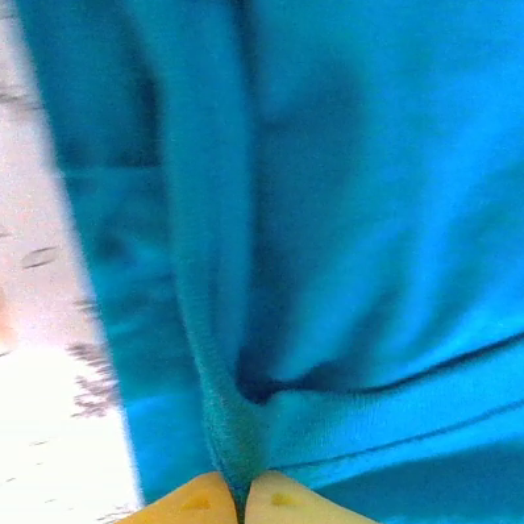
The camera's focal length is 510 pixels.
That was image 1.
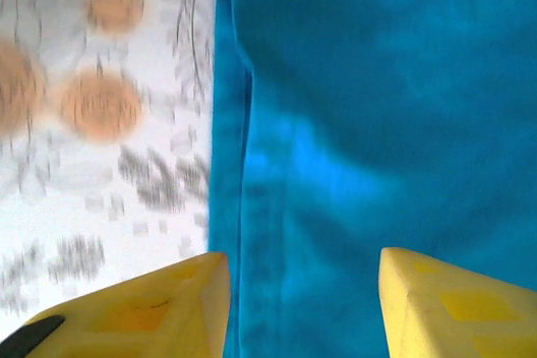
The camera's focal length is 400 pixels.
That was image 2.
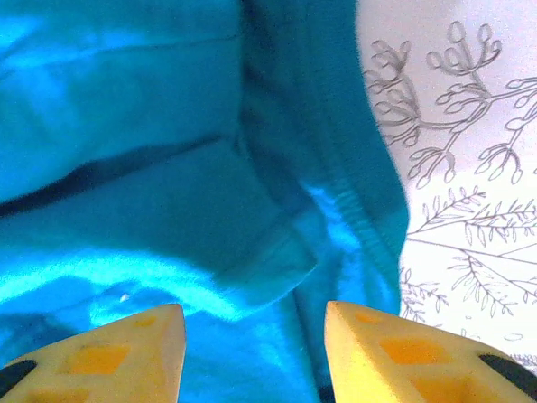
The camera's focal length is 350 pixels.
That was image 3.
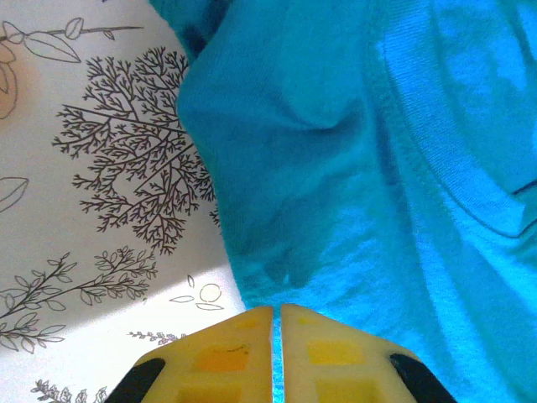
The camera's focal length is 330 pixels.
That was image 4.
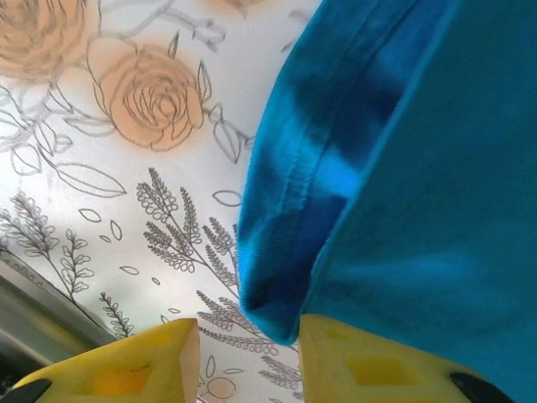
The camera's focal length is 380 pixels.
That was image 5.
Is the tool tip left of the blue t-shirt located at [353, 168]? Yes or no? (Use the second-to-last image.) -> yes
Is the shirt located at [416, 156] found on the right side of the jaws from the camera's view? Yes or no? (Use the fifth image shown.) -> yes
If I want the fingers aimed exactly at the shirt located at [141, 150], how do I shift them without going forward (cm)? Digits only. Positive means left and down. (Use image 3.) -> (+3.3, -3.7)
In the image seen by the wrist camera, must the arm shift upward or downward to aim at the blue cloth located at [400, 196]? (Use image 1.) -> up
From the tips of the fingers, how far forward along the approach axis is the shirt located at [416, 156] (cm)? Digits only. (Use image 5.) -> 2.2
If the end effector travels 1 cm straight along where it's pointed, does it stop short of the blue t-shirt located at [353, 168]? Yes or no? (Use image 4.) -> yes
